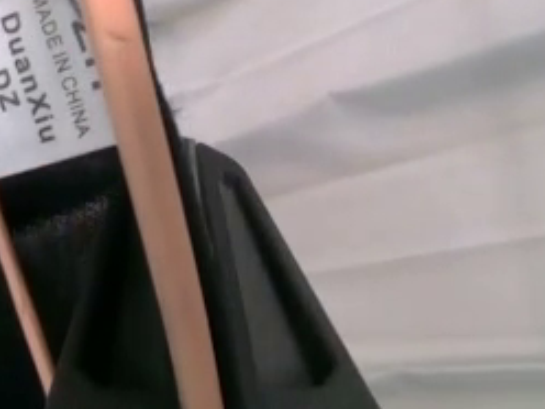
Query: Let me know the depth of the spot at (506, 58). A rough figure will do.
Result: 4 ft
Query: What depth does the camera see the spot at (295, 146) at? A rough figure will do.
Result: 4 ft
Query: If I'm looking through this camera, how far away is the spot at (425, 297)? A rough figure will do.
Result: 4 ft
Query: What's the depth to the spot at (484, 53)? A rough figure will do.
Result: 4 ft
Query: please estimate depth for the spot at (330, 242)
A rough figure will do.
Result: 4 ft
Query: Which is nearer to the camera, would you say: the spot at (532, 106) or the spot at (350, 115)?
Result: The spot at (532, 106)
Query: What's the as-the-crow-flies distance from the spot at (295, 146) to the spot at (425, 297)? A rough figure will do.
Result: 1 ft
